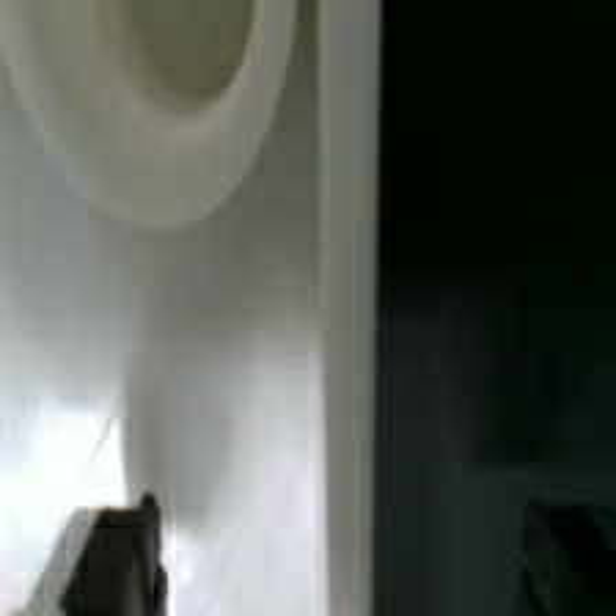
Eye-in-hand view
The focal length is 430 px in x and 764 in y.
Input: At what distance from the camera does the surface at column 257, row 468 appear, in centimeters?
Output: Around 9.8 centimeters
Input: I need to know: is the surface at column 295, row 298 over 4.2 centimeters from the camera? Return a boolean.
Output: True
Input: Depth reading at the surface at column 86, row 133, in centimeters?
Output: Around 7.6 centimeters
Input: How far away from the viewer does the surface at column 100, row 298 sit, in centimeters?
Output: Around 9.0 centimeters
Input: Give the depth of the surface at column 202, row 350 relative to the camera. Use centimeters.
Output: Around 9.2 centimeters
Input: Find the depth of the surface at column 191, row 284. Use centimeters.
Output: Around 8.9 centimeters
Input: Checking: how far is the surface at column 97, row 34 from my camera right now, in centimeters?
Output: Around 7.6 centimeters
